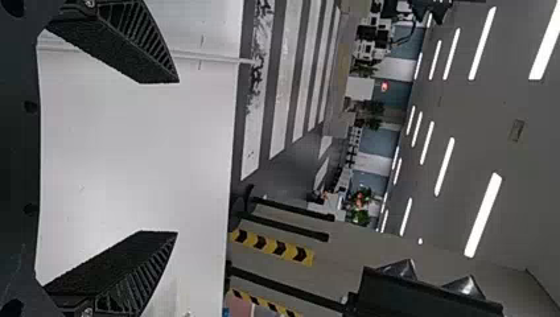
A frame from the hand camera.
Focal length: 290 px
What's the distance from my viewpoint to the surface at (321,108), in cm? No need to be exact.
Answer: 598 cm.
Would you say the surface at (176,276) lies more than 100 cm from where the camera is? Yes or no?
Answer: No.
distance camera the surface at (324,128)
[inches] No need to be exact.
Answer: 263 in.
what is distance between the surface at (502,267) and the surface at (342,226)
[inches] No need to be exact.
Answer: 59 in.
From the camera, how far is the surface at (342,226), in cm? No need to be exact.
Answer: 304 cm.
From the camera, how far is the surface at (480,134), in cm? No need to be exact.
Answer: 441 cm.
